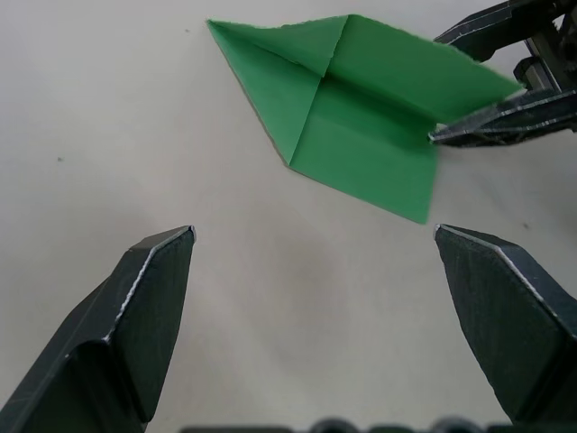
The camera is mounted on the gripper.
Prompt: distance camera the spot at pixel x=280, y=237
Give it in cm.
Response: 17.0

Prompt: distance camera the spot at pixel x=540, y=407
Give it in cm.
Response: 6.3

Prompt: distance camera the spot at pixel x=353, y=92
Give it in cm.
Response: 19.9

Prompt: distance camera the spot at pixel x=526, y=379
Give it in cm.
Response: 6.4

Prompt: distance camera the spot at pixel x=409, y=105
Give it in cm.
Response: 19.4

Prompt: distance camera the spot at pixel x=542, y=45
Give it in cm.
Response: 17.0

